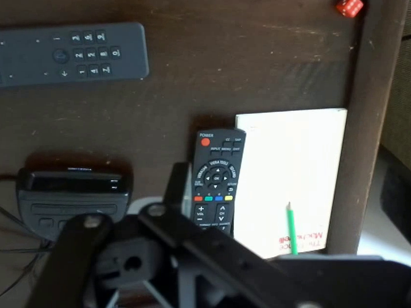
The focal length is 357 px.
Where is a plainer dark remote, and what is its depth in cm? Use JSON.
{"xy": [31, 57], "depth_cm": 27.7}
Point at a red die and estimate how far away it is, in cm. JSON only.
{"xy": [350, 5], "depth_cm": 33.2}
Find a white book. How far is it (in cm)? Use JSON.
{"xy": [293, 162], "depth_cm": 39.6}
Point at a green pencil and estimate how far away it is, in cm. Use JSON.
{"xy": [291, 230], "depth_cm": 42.4}
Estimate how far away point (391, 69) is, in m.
0.35
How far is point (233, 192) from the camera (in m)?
0.37
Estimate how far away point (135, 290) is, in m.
0.42
